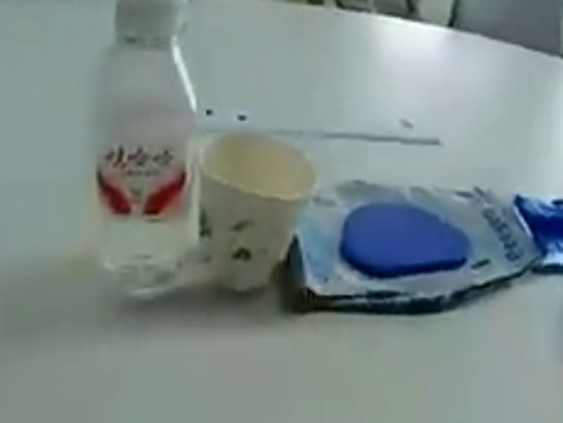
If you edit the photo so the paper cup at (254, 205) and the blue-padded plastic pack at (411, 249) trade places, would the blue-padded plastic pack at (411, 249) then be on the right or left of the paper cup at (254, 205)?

Left.

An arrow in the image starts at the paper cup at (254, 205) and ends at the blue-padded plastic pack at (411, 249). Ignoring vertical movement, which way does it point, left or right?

Right.

